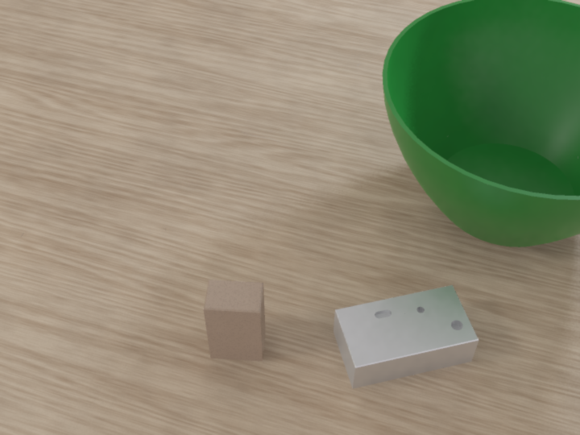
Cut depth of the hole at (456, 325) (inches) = 0.2
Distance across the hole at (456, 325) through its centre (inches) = 0.3
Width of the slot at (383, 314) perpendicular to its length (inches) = 0.2
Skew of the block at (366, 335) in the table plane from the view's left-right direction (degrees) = 14
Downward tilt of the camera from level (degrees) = 49
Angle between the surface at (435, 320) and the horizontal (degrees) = 0
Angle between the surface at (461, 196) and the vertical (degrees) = 18
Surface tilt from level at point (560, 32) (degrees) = 73
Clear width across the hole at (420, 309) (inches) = 0.2
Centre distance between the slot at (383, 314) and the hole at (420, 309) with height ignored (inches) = 0.9
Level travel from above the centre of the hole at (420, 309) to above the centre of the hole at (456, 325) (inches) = 0.9
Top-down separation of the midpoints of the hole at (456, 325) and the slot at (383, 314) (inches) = 1.8
